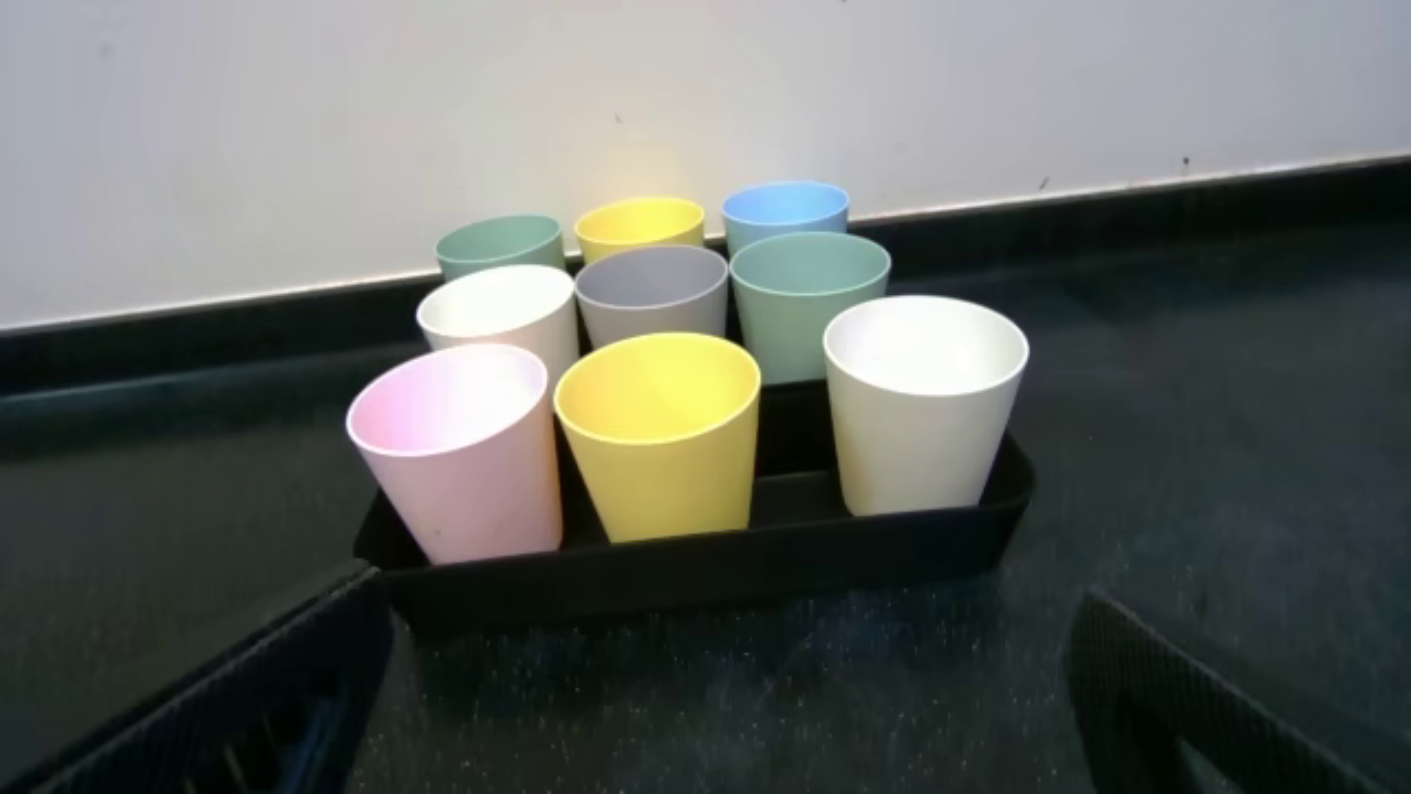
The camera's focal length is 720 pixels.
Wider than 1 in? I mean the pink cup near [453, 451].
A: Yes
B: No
A
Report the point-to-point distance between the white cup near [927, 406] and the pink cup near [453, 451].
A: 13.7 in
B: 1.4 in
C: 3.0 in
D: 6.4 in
D
